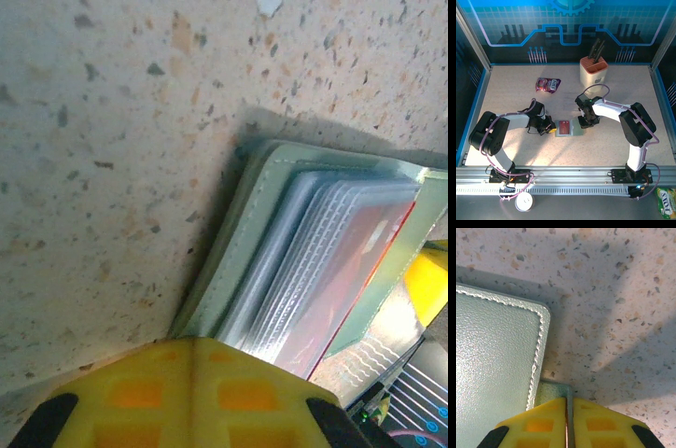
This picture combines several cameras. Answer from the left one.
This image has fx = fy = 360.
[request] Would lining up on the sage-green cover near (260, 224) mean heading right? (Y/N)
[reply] Y.
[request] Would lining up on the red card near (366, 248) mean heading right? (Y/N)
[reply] Y.
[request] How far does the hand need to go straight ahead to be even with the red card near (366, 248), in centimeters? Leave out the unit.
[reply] 2.4
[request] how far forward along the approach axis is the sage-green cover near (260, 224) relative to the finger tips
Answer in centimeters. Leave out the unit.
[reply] 0.6
